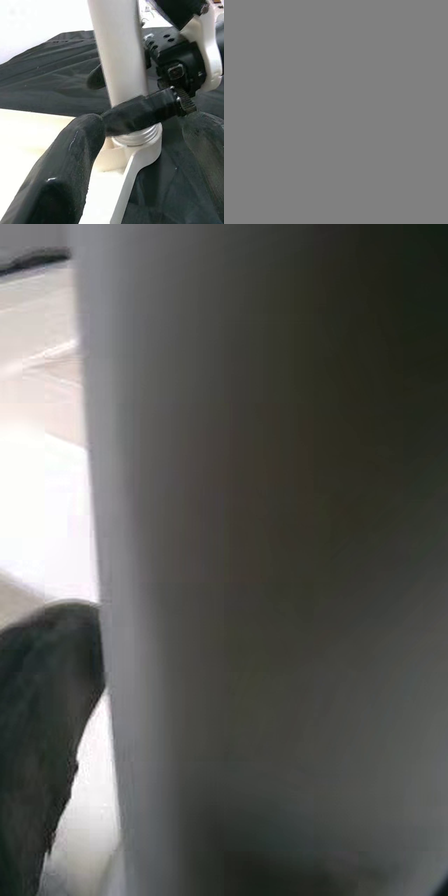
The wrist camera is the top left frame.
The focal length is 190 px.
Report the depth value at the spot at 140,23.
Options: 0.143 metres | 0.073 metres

0.143 metres

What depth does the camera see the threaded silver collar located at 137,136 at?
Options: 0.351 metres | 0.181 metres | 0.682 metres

0.181 metres

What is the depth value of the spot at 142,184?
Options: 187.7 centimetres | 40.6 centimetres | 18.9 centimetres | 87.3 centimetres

18.9 centimetres

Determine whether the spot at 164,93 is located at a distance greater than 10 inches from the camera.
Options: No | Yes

No

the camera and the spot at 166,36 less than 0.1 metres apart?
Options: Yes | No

No

